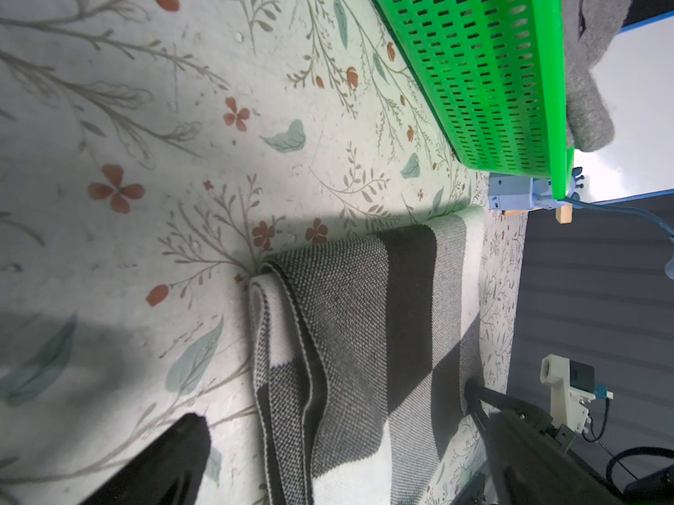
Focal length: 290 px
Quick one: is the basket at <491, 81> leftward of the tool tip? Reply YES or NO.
NO

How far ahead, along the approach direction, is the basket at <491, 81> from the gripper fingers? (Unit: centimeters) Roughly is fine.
16 centimeters

